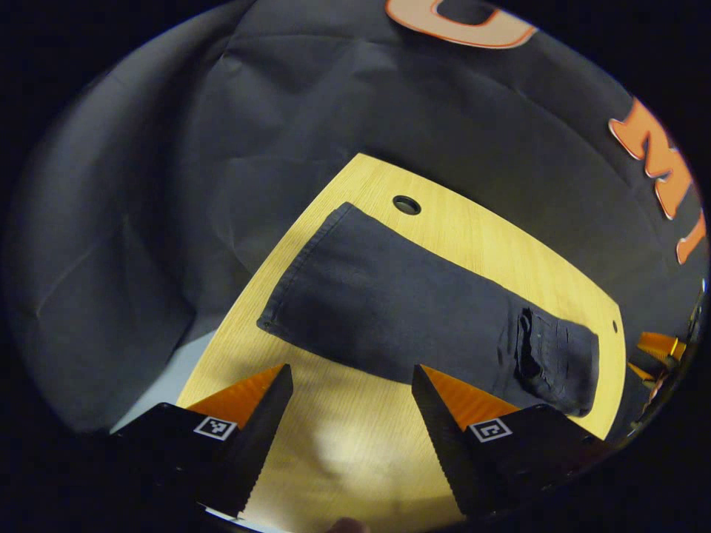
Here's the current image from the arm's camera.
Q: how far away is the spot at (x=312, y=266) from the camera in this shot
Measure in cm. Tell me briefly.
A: The camera is 29.4cm from the spot at (x=312, y=266).
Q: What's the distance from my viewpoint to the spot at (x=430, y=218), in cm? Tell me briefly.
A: 41.4cm from the camera.
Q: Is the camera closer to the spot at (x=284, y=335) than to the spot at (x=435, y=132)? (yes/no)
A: yes
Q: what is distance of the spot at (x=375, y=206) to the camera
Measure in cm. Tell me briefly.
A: Around 39.9cm.
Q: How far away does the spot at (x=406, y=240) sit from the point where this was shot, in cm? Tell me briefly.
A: It's 36.0cm away.
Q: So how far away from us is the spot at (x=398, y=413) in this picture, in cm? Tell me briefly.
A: About 20.8cm.
